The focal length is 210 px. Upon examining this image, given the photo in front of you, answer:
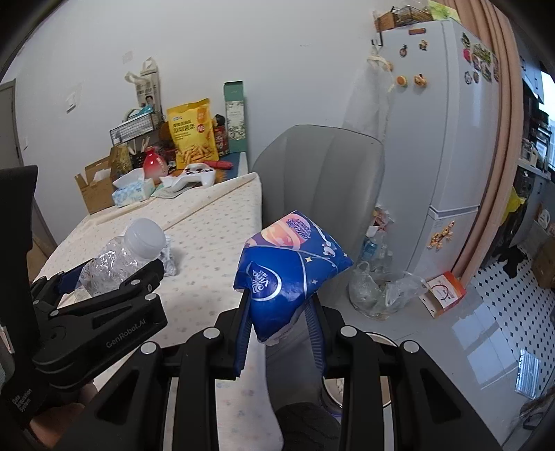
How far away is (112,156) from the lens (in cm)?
53.9

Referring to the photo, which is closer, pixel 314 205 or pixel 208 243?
pixel 208 243

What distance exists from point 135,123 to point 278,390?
1.36 metres

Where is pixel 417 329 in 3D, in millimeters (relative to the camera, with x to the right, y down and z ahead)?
(755, 490, 891)

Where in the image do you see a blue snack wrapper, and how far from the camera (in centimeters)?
(288,271), 10.7 centimeters

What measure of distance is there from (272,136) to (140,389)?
3.665ft

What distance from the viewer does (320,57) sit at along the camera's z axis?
0.77 meters

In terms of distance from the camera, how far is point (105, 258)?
0.14 meters

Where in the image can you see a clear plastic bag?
[378, 291]

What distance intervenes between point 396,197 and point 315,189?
2.065 feet

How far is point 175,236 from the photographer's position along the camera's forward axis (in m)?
0.43

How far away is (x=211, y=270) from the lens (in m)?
0.34

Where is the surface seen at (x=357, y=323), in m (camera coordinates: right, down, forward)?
(0.412, 0.440, 0.983)

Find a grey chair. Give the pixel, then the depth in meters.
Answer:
(323,180), 0.597 meters

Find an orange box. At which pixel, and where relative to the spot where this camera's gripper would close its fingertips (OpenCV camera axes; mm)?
(444, 291), offset (958, 272, 788)

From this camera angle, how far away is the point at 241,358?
74 mm

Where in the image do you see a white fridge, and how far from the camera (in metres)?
(441, 139), 0.588 metres

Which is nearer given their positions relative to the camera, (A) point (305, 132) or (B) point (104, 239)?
(B) point (104, 239)

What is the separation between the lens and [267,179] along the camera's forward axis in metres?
0.71

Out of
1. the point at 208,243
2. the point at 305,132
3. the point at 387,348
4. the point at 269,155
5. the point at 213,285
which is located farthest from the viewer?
the point at 269,155

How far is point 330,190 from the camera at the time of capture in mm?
569

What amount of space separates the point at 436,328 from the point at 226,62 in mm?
1761
